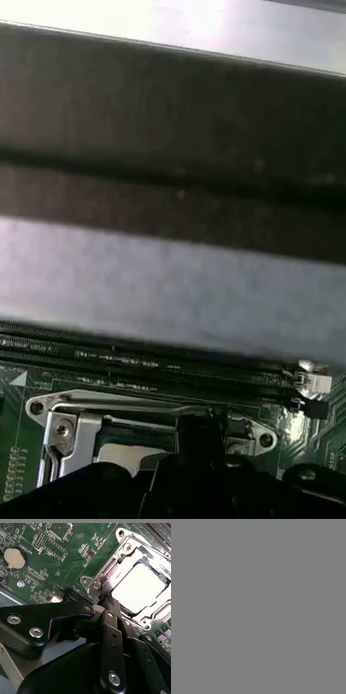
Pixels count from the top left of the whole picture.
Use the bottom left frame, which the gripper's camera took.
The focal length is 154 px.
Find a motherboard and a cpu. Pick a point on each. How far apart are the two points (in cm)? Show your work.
Motherboard: pixel (63, 546), depth ≈ 14.5 cm
Cpu: pixel (139, 586), depth ≈ 15.3 cm
Offset across the image ≈ 8.3 cm
Depth offset = 15.3 - 14.5 = 0.8 cm
Distance = √(offset across the image² + depth offset²) = √(8.3² + 0.8²) = 8.3 cm
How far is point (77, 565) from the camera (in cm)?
15.3
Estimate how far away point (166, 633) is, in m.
0.184
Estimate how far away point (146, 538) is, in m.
0.136
